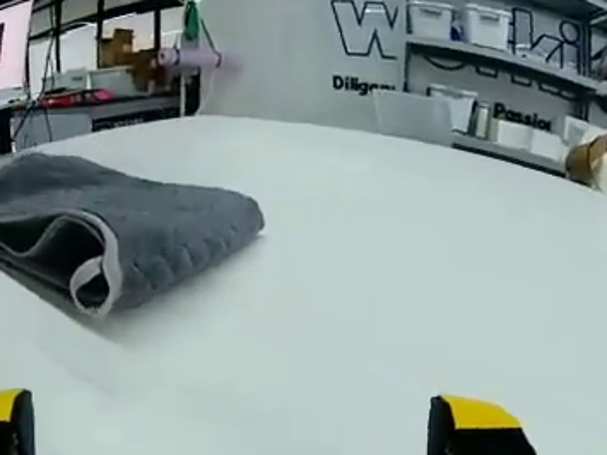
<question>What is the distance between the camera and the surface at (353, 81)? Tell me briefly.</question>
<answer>8.7 ft, roughly.</answer>
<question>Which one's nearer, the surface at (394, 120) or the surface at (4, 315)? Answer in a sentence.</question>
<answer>The surface at (4, 315) sits closer.</answer>
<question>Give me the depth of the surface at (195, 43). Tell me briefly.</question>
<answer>7.6 ft.</answer>
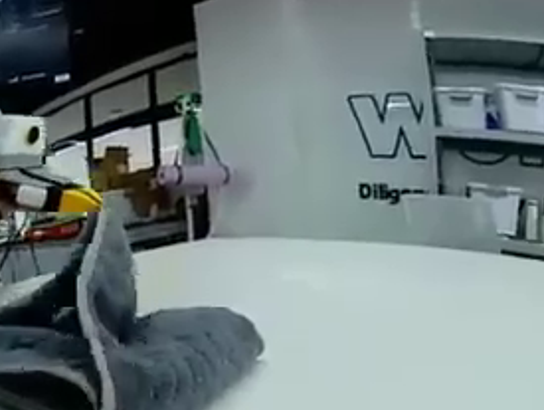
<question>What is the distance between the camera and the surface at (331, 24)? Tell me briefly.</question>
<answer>9.4 ft, roughly.</answer>
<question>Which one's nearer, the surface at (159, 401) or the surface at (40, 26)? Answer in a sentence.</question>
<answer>The surface at (159, 401) sits closer.</answer>
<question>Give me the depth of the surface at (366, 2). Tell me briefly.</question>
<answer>9.1 ft.</answer>
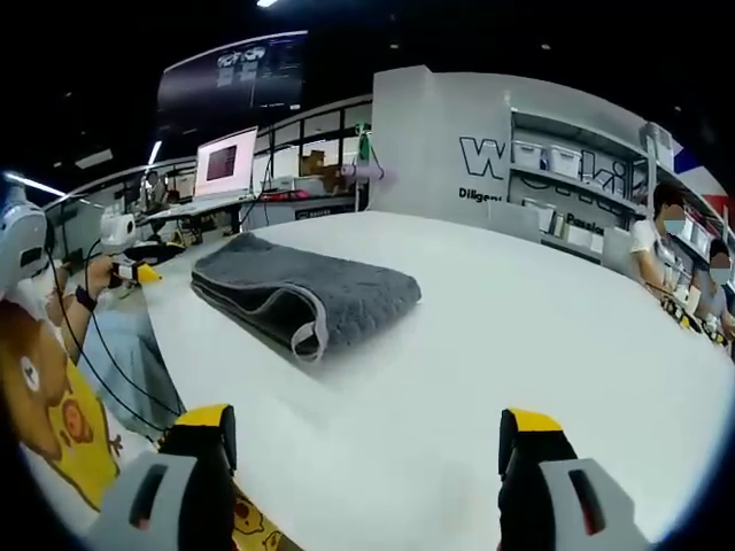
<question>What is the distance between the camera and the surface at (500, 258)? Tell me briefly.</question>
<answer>1.9 ft, roughly.</answer>
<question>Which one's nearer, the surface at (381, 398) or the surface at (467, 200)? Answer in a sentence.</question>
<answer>The surface at (381, 398) sits closer.</answer>
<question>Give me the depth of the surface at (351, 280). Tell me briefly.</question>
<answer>0.9 ft.</answer>
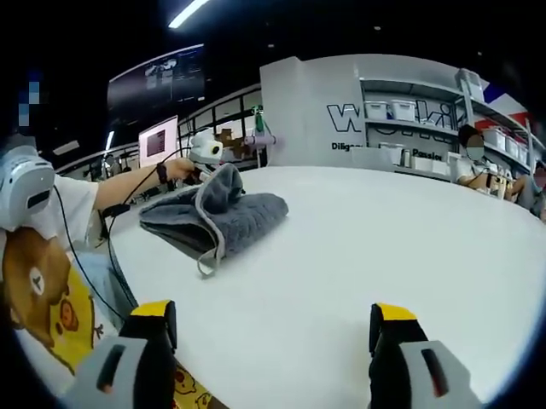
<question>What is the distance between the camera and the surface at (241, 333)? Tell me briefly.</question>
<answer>0.4 ft, roughly.</answer>
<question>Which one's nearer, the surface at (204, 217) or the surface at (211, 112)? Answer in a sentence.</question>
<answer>The surface at (204, 217) sits closer.</answer>
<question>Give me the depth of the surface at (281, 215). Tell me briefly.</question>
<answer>1.0 ft.</answer>
